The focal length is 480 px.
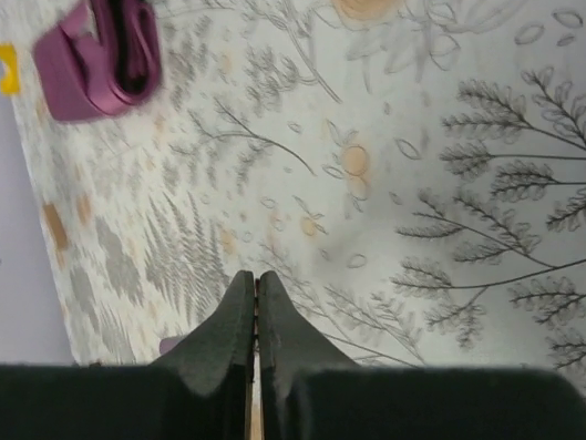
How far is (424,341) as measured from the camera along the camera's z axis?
16.6 cm

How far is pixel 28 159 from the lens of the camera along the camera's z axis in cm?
79.8

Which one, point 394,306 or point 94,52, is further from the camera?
point 94,52

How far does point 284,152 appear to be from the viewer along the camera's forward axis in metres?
0.206

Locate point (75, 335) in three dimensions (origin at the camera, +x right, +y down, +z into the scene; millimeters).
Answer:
(-373, 198, 797)

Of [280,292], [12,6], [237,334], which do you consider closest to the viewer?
[237,334]

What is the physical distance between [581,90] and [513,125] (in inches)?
0.68

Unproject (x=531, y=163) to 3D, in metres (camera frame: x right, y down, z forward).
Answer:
(0.060, -0.014, 0.124)

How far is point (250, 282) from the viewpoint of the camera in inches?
5.08

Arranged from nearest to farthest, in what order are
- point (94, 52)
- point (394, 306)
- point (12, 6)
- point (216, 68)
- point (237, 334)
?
point (237, 334), point (394, 306), point (216, 68), point (94, 52), point (12, 6)

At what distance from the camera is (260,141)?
0.712 ft

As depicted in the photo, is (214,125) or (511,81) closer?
(511,81)

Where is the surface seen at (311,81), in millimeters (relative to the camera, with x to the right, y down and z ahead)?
(7, -52, 181)

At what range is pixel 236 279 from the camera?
5.11 inches

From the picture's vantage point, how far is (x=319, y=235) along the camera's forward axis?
0.199 metres

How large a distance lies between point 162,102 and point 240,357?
0.805ft

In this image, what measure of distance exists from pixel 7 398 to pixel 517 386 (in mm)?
35

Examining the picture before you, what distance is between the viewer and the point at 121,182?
39.9cm

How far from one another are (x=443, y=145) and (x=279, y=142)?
0.267 feet

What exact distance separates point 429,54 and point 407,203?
46 mm

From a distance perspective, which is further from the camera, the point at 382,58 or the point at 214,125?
the point at 214,125

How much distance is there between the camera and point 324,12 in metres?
0.168

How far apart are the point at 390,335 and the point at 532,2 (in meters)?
0.115
